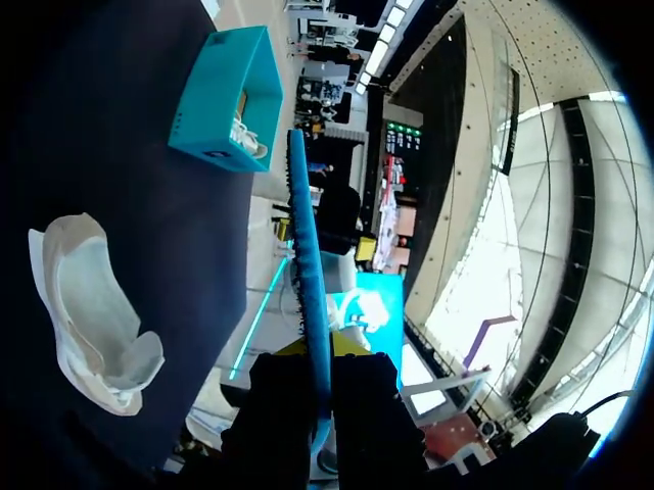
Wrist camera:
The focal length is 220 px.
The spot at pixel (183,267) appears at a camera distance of 43 centimeters.
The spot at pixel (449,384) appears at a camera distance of 174 centimeters.
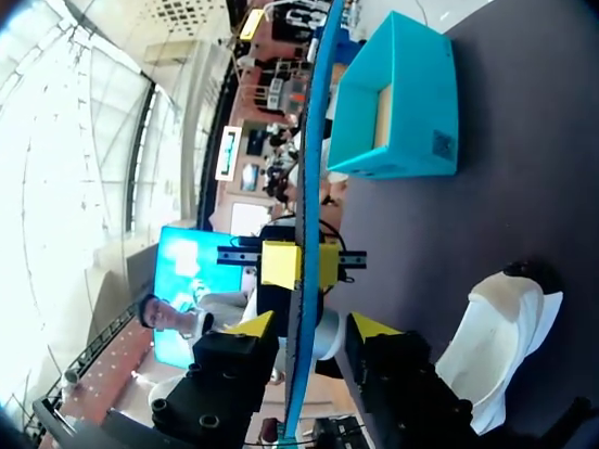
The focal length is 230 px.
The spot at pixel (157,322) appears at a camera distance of 90 centimeters.
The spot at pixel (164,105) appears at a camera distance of 488 centimeters.
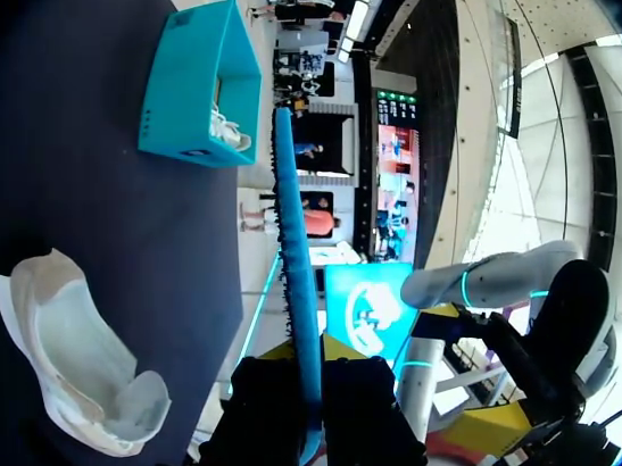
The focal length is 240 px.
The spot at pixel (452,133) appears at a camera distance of 507 centimeters.
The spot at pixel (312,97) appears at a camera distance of 692 centimeters.
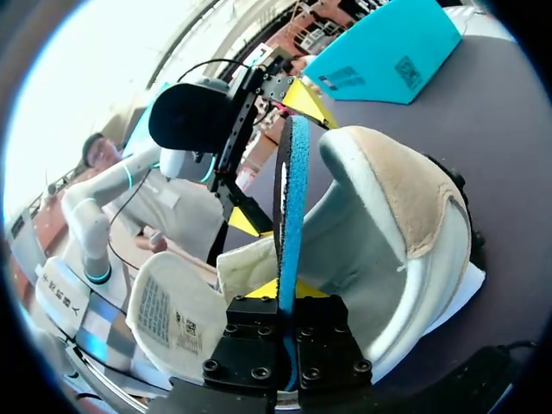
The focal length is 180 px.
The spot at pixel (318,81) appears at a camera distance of 41 centimeters.
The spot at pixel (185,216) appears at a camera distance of 78 centimeters.
